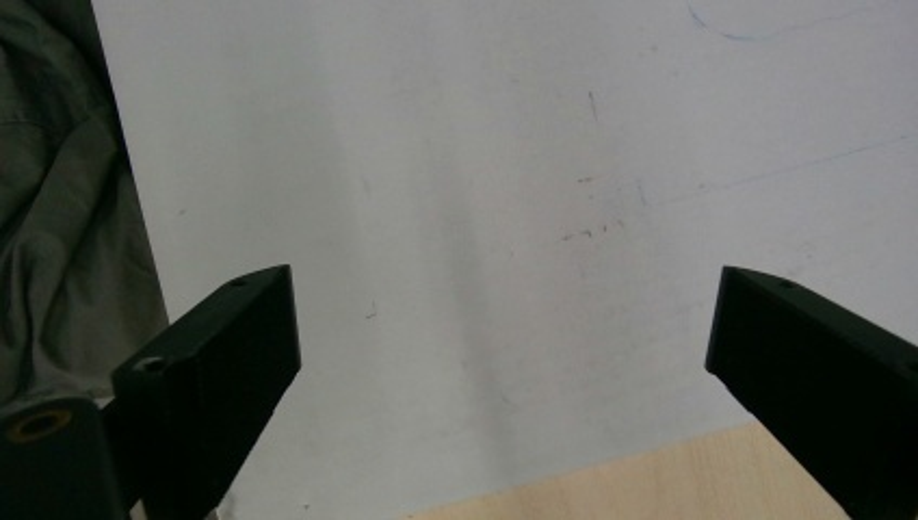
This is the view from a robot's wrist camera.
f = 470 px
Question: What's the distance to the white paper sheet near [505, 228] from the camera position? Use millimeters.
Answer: 242

